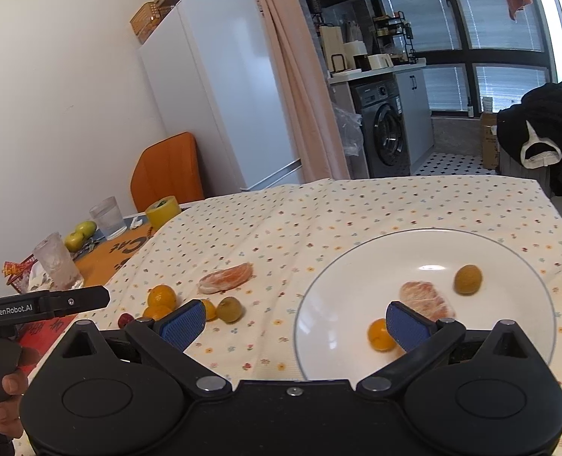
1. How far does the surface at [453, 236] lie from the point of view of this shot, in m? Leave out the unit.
0.235
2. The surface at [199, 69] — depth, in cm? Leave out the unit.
90.2
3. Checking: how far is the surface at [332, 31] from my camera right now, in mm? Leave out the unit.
1369
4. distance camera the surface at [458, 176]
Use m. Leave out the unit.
0.409
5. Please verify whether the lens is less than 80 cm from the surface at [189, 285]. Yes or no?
Yes
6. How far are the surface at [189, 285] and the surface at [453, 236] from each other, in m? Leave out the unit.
0.329
